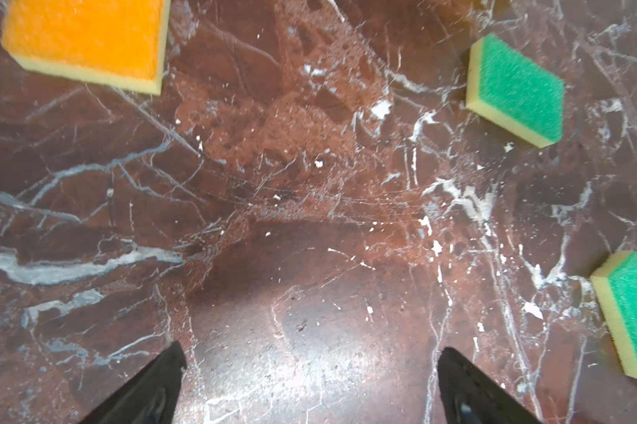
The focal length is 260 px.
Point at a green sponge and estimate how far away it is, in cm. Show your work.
Pixel: (514, 93)
Opposite edges: (497, 124), (533, 62)
Size in pixels = √((533 - 497)² + (124 - 62)²) = 72 px
True size ≈ 7.5 cm
Depth = focal length · true size / size in pixels = 260 · 7.5 / 72 = 27.1 cm
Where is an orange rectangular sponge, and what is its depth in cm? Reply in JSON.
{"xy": [85, 31], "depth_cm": 14.6}
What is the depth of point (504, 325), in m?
0.25
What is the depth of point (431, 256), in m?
0.23
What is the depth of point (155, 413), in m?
0.08
